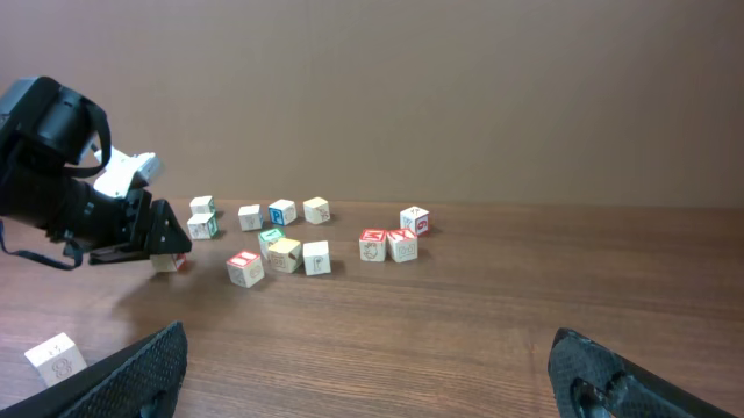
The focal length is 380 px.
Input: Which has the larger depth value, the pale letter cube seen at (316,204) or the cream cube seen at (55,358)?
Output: The pale letter cube.
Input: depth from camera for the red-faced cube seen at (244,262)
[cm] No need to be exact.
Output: 44 cm.
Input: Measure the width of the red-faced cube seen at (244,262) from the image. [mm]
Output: 39 mm.
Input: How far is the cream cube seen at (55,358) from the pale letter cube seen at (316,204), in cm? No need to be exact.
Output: 35 cm.
